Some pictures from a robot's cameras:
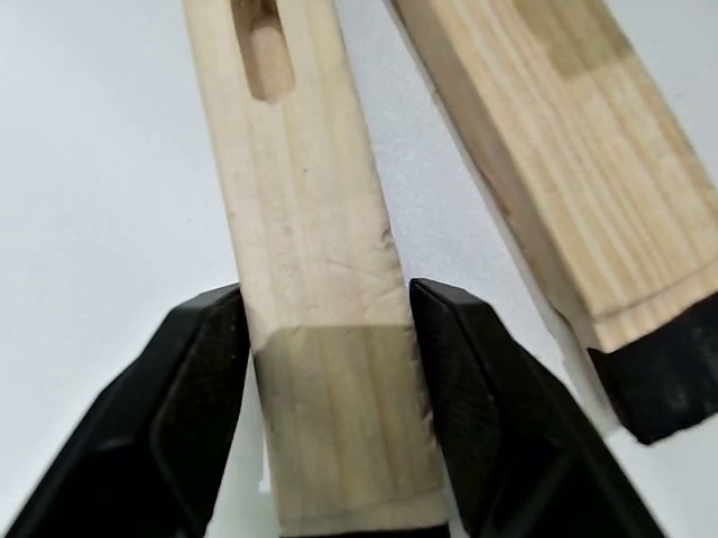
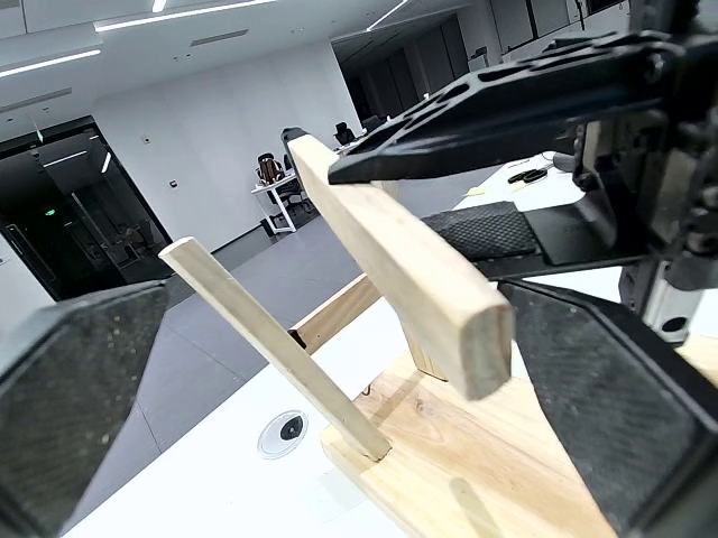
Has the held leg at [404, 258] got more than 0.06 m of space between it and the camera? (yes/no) yes
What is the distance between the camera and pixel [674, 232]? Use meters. 0.093
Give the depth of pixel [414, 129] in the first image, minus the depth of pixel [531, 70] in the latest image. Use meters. 0.024
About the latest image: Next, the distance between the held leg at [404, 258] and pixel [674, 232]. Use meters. 0.078
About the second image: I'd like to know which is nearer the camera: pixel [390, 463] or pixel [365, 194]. pixel [365, 194]
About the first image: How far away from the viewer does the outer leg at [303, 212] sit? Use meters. 0.083
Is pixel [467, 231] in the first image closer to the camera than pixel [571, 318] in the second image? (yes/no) no
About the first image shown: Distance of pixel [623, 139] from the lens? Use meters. 0.084
